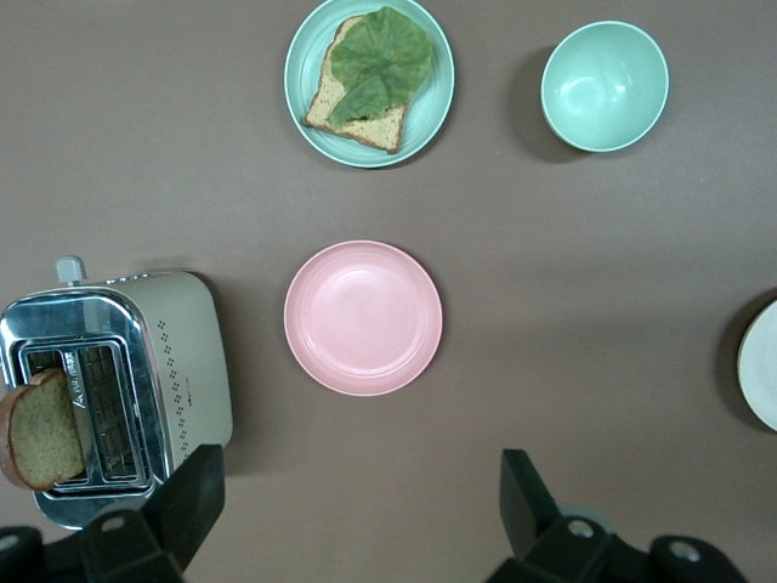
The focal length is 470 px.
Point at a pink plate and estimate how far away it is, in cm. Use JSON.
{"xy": [363, 317], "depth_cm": 60.6}
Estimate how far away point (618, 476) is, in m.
0.618
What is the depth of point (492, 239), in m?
0.584
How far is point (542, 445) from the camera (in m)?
0.618
